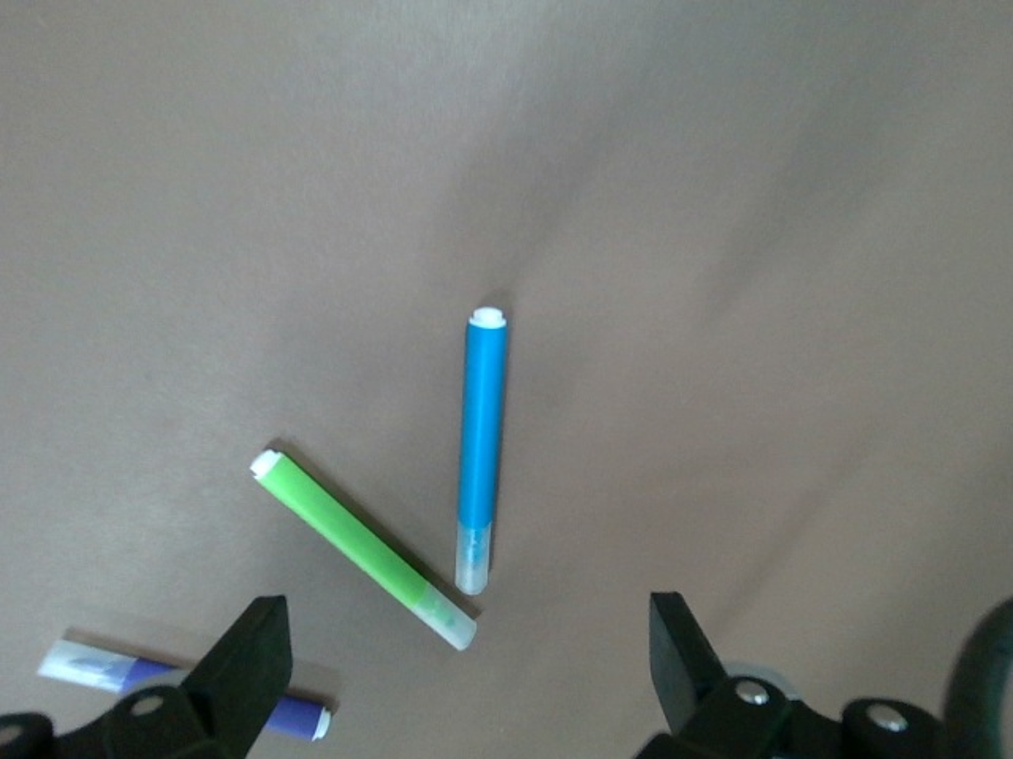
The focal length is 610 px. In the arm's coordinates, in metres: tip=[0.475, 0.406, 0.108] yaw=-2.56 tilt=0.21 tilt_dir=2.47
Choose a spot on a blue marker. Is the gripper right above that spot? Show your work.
Blue marker: pixel (478, 451)
Where the gripper would land: (465, 444)
Error right in the picture ~ 0.006 m
Error up in the picture ~ -0.003 m
Picture right, in the arm's axes = (cos(yaw), sin(yaw)) = (cos(-2.56), sin(-2.56)) = (-0.836, -0.549)
Picture up, in the arm's axes = (-sin(yaw), cos(yaw)) = (0.549, -0.836)
Move = error right * picture right + error up * picture up = 0.006 * (-0.836, -0.549) + (-0.003) * (0.549, -0.836) = (-0.007, -0.001) m
Goal = tip + move = (0.475, 0.406) + (-0.007, -0.001) = (0.468, 0.405) m
Distance to move = sqrt((-0.007)**2 + (-0.001)**2) = 0.007 m
Lined up (within 0.02 m)? 0.007 < 0.02, so yes
